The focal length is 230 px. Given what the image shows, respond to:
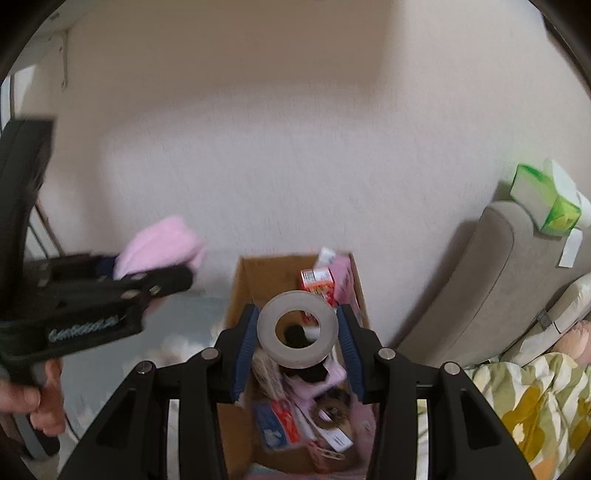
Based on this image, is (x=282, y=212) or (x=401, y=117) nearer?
(x=401, y=117)

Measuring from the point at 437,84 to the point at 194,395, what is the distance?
30.3 centimetres

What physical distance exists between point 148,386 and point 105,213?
13.98 inches

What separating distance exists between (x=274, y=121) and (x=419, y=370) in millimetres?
229

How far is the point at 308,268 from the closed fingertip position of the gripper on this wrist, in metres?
0.195

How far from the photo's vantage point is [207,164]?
22.9cm

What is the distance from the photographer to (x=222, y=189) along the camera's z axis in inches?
9.87

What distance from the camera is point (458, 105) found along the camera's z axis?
163mm

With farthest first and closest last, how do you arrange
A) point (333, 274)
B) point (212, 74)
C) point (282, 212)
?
1. point (333, 274)
2. point (282, 212)
3. point (212, 74)

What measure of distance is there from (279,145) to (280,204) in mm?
70

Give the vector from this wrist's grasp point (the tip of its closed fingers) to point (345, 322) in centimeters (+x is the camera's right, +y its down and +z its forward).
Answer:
(2.4, -0.1, -2.4)

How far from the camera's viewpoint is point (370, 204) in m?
0.258

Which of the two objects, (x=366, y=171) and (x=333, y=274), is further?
(x=333, y=274)

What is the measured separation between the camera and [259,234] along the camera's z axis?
0.292 m

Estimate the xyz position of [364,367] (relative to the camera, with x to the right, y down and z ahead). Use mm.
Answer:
(26, 44, 74)

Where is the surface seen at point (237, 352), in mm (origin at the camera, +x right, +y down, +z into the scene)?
(-23, 42, 84)

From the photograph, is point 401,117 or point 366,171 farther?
point 366,171

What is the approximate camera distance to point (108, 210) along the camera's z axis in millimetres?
267

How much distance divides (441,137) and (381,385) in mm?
256

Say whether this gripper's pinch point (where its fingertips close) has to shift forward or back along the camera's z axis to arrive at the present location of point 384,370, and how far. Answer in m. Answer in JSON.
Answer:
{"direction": "back", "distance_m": 0.059}

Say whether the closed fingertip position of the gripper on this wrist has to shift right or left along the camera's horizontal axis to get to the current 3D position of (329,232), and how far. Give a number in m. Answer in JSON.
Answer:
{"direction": "right", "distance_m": 0.043}

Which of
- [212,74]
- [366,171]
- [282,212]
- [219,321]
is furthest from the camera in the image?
[219,321]

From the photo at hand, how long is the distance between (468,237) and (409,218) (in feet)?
0.418

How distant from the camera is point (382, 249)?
0.991 ft

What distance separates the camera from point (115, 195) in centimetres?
25.1

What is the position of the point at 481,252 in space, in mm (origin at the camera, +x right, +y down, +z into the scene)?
(228, 3, 208)

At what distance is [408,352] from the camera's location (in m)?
0.375
